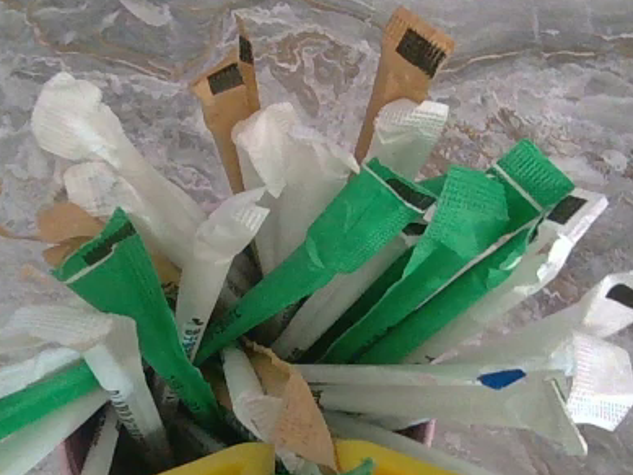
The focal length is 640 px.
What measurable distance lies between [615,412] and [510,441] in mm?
244

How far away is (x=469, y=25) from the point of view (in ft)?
1.274

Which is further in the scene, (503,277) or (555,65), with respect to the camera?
(555,65)

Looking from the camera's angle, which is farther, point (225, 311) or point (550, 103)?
point (550, 103)

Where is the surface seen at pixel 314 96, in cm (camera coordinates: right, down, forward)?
(-0.1, -7.8, 35.6)

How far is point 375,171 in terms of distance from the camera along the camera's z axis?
0.382 ft

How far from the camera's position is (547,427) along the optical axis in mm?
128

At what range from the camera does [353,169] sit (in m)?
0.121

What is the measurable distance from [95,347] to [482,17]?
350 millimetres

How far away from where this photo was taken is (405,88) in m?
0.127

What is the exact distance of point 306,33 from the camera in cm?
36.1

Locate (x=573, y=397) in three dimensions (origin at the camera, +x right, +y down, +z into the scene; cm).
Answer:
(4.8, 3.0, 12.2)

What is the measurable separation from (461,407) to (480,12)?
31.0 cm

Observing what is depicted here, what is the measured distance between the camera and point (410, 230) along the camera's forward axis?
12.6 cm

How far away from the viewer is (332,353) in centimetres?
17.3

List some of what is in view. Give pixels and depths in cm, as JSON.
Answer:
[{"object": "sachets", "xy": [386, 236], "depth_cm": 12.5}]

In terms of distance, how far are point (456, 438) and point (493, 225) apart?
0.826ft
